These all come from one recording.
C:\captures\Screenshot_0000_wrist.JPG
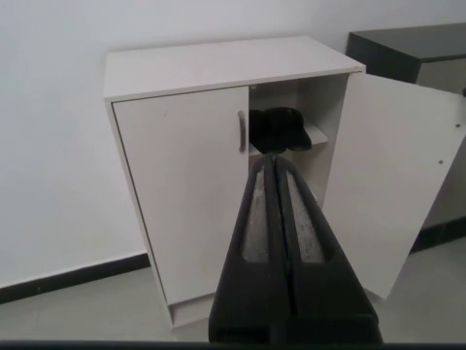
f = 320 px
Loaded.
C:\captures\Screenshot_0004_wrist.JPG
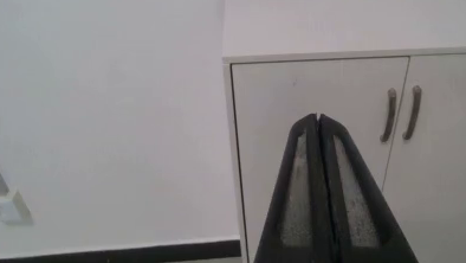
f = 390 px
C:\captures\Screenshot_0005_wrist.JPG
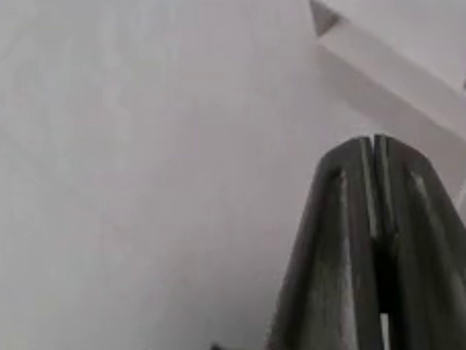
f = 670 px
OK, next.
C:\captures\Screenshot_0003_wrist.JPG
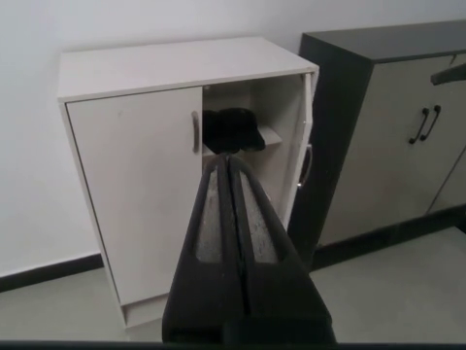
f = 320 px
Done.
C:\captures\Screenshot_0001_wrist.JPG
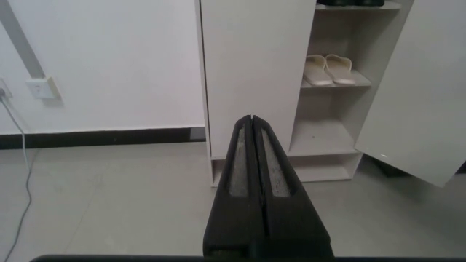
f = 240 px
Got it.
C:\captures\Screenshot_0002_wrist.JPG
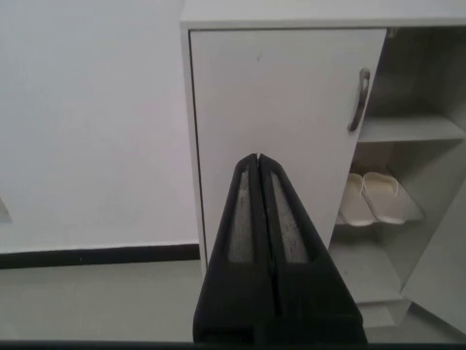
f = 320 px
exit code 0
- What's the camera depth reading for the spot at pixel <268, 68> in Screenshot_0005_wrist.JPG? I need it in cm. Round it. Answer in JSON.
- {"estimate_cm": 131}
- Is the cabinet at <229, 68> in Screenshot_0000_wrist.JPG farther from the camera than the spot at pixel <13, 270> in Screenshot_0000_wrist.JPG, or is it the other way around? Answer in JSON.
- {"estimate": "spot at pixel <13, 270> in Screenshot_0000_wrist.JPG"}
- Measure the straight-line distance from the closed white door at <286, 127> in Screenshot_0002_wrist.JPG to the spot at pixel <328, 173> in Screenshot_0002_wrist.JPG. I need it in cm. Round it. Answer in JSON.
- {"estimate_cm": 14}
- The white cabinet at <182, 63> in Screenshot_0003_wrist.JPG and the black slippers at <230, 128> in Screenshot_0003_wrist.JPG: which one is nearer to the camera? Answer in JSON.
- {"estimate": "white cabinet"}
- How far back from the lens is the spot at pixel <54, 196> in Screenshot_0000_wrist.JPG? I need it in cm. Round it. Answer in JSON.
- {"estimate_cm": 107}
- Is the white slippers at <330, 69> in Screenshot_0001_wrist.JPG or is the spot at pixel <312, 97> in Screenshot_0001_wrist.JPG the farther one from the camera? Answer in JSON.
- {"estimate": "spot at pixel <312, 97> in Screenshot_0001_wrist.JPG"}
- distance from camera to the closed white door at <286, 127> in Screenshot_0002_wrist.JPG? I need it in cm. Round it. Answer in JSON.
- {"estimate_cm": 53}
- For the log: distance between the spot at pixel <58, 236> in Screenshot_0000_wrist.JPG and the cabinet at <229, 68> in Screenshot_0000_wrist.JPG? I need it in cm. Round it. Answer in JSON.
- {"estimate_cm": 88}
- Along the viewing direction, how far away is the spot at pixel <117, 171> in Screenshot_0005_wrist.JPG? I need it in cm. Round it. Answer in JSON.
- {"estimate_cm": 130}
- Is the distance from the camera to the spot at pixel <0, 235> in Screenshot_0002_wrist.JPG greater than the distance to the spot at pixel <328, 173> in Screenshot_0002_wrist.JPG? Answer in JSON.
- {"estimate": true}
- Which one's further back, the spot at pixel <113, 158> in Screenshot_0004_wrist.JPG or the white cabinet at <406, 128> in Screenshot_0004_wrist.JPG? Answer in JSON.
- {"estimate": "spot at pixel <113, 158> in Screenshot_0004_wrist.JPG"}
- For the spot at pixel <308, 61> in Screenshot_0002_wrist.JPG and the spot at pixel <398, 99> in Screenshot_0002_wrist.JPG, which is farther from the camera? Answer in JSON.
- {"estimate": "spot at pixel <398, 99> in Screenshot_0002_wrist.JPG"}
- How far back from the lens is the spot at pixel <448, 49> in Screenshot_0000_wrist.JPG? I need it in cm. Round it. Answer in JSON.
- {"estimate_cm": 85}
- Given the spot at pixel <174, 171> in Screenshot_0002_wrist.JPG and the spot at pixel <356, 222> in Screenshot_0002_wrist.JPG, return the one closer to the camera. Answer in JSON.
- {"estimate": "spot at pixel <356, 222> in Screenshot_0002_wrist.JPG"}
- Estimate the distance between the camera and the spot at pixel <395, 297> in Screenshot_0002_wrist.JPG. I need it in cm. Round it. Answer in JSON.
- {"estimate_cm": 91}
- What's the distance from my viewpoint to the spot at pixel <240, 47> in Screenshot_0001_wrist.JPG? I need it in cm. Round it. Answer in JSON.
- {"estimate_cm": 63}
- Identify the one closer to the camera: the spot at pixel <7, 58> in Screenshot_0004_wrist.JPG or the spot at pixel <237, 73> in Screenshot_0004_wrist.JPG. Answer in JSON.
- {"estimate": "spot at pixel <237, 73> in Screenshot_0004_wrist.JPG"}
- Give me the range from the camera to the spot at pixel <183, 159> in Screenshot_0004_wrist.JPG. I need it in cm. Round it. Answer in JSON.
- {"estimate_cm": 111}
